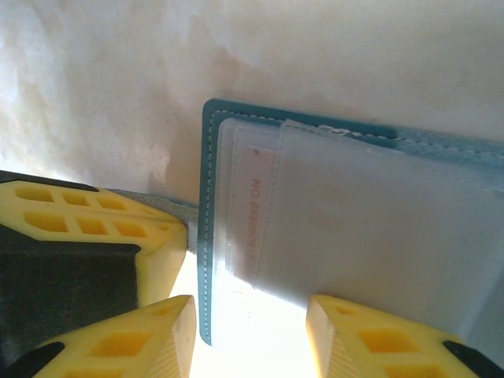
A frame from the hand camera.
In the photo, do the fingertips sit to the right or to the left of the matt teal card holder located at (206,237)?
right
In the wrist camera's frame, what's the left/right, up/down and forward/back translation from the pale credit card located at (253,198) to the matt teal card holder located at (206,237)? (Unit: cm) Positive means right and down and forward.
[-1.7, 1.4, 1.9]
